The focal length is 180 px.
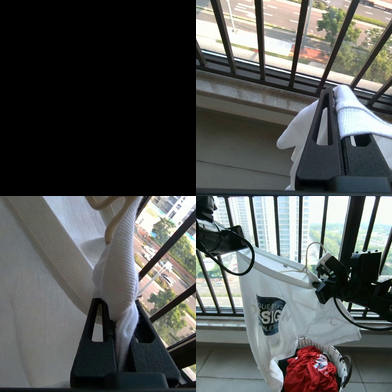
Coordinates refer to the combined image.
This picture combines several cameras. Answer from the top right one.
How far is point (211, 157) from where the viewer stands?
50.9 cm

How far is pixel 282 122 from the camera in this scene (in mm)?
530

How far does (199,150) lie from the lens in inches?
20.38

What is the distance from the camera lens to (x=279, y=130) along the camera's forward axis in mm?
562

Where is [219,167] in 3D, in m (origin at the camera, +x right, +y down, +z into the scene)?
(-0.196, 0.184, 0.497)

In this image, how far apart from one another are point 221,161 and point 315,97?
12.09 inches

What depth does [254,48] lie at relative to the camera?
0.499 meters

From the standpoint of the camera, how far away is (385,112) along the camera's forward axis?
1.598 ft

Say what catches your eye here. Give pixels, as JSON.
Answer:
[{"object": "white rib", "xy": [359, 122]}]

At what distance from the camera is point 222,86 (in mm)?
497

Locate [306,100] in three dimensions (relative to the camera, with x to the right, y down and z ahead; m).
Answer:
(0.036, 0.007, 0.502)

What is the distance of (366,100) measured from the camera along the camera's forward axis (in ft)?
1.658
